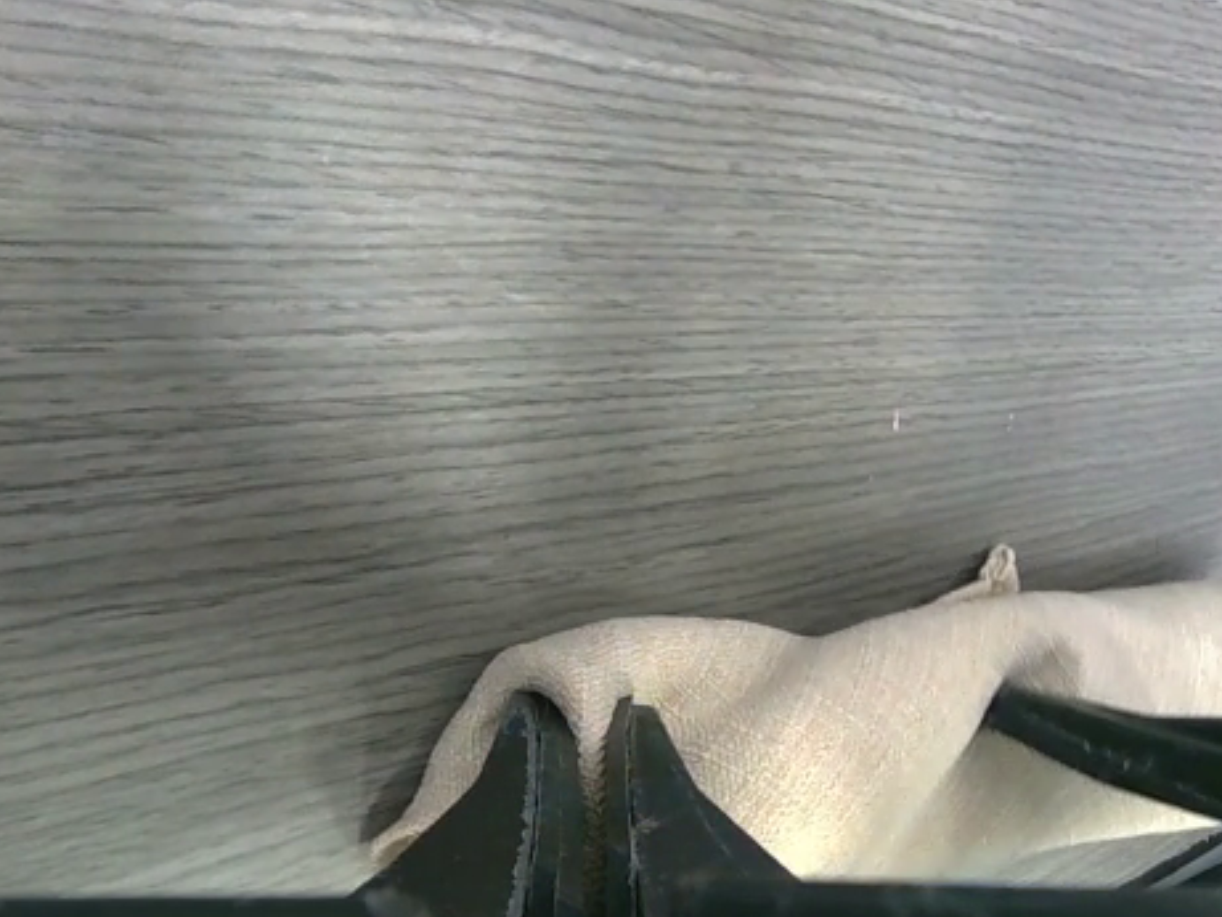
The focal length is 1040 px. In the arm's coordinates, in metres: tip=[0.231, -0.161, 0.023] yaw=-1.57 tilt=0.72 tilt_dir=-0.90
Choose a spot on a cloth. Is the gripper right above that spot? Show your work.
Cloth: pixel (841, 748)
Going straight down, the gripper lands at: (534, 680)
Error right in the image: about 0.038 m
Error up in the image: about -0.011 m
Image right, in the arm's axes = (cos(yaw), sin(yaw)) = (cos(-1.57), sin(-1.57)) = (0.001, -1.000)
Image up, in the arm's axes = (-sin(yaw), cos(yaw)) = (1.000, 0.001)
Move = error right * image right + error up * image up = 0.038 * (0.001, -1.000) + (-0.011) * (1.000, 0.001) = (-0.011, -0.038) m
New position = tip + move = (0.231, -0.161) + (-0.011, -0.038) = (0.220, -0.199) m
Length of the move = sqrt((-0.011)^2 + (-0.038)^2) = 0.040 m
Lined up (within 0.02 m)? 0.040 >= 0.02, so no
